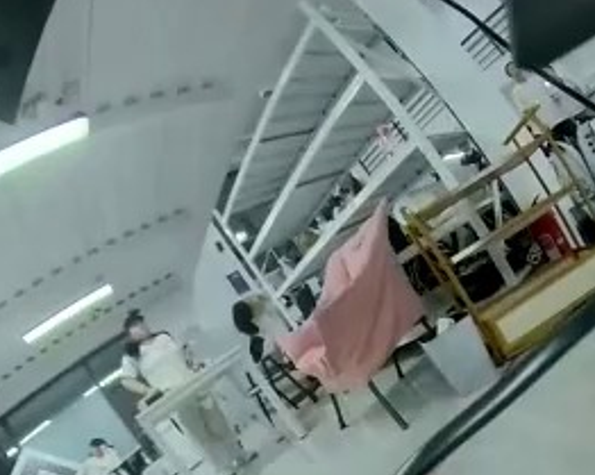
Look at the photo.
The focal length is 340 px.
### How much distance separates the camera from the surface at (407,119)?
1.6 metres.

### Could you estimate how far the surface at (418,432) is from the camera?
1.0 metres.

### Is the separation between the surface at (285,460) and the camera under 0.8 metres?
No.

